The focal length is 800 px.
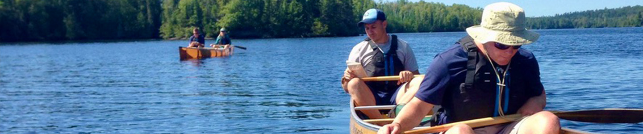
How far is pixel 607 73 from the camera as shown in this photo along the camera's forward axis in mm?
22312

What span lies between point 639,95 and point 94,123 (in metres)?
10.4

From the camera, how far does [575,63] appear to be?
27.1 m

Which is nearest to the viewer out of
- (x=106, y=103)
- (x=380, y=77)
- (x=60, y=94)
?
(x=380, y=77)

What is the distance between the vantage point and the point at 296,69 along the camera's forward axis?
94.1ft

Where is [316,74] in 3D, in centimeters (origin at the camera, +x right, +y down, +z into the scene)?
(-15, 24, 2567)

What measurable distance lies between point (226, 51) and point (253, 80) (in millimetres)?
15838

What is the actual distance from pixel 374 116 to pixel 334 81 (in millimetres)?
13221

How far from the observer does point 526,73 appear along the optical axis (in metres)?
4.95

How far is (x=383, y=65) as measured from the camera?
8578 mm

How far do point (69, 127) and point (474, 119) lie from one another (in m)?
9.45

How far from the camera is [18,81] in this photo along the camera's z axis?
25047 mm

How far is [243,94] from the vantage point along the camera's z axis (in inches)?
710

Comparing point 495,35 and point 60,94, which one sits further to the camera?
point 60,94

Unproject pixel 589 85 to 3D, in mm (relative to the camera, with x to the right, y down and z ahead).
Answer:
(6148, 436, 18375)

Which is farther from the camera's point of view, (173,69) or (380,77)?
(173,69)

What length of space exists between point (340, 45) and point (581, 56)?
35.8 metres

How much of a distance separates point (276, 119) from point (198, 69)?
52.0 ft

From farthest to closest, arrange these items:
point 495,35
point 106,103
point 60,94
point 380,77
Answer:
point 60,94 > point 106,103 > point 380,77 > point 495,35

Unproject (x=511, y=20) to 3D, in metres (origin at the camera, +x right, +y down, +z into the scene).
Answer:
(1.12, -0.27, 4.74)

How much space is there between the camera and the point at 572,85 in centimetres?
1853

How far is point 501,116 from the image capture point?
4965 millimetres

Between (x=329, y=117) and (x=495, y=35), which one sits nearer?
(x=495, y=35)
